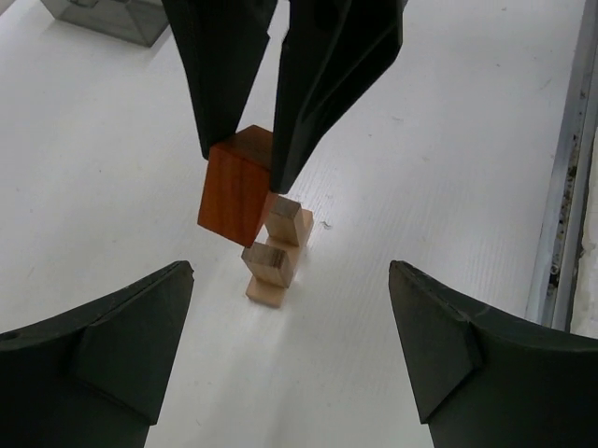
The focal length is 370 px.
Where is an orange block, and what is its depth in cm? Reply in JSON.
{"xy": [237, 200], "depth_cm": 16.1}
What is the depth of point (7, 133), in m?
0.405
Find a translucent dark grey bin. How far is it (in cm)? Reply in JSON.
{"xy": [134, 21], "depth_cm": 40.6}
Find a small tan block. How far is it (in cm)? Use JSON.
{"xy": [268, 263], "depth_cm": 25.1}
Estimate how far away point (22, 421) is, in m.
0.064
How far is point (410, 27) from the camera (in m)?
0.429
